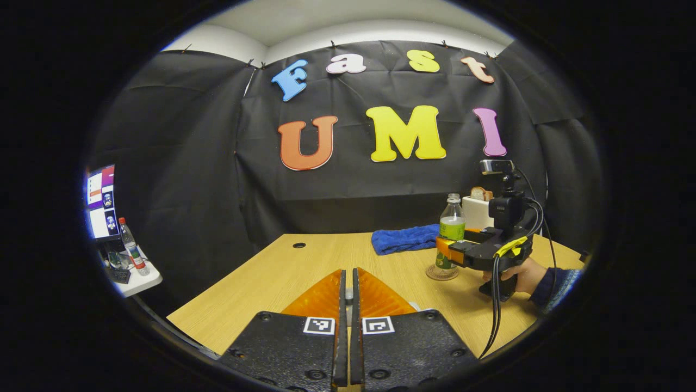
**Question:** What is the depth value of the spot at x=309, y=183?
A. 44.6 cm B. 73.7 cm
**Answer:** B

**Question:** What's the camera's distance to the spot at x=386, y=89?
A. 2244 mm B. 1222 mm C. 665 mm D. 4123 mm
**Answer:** C

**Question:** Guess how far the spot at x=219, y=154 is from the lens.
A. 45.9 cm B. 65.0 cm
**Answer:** B

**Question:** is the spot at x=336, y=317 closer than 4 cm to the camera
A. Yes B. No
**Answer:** B

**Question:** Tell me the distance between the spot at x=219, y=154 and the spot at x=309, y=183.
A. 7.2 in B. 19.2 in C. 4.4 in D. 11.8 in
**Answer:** B

